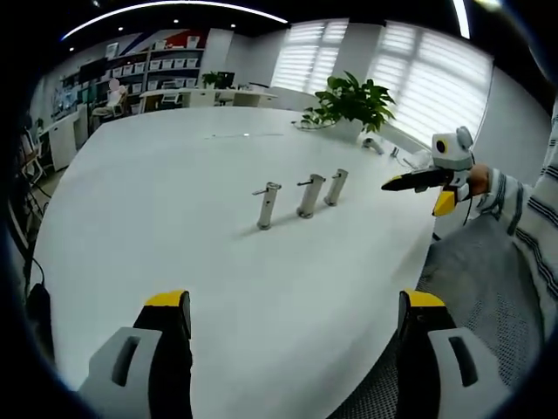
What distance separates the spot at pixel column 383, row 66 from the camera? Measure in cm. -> 174.2 centimeters
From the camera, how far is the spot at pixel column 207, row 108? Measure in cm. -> 80.4 centimeters
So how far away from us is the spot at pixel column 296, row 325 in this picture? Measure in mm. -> 150 millimeters
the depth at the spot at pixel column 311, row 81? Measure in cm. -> 275.4 centimeters
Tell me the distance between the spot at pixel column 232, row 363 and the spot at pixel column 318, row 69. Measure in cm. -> 368.0 centimeters
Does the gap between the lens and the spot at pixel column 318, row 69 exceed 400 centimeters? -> no
